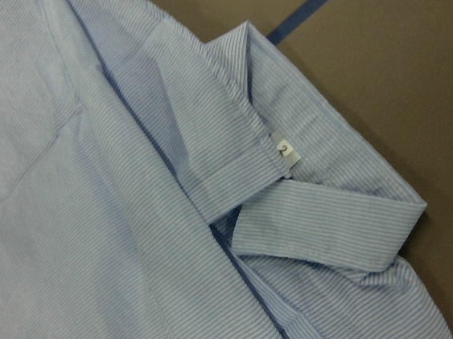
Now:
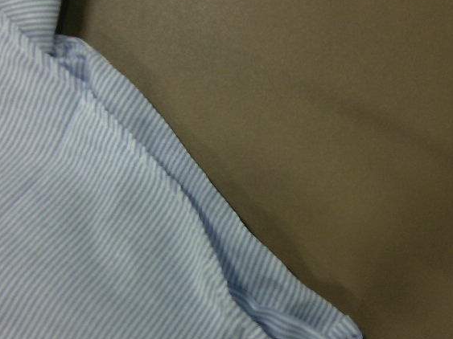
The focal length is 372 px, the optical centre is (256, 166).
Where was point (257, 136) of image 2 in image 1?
out of view
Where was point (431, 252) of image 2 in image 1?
out of view
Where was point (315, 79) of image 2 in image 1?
out of view
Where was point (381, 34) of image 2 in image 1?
out of view
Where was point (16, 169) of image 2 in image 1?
[331, 336]
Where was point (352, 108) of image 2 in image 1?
out of view
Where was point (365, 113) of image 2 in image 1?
out of view
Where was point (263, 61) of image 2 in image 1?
out of view
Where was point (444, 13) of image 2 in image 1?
out of view
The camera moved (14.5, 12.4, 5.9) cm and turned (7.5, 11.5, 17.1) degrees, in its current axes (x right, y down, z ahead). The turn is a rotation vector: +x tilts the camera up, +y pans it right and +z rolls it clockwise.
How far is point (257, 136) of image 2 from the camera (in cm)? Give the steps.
Same point in image 1: out of view, so can't triangulate
Depth by eye ~ 15.8 cm
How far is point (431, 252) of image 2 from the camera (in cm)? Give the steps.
Same point in image 1: out of view, so can't triangulate
Depth by eye ~ 14.5 cm
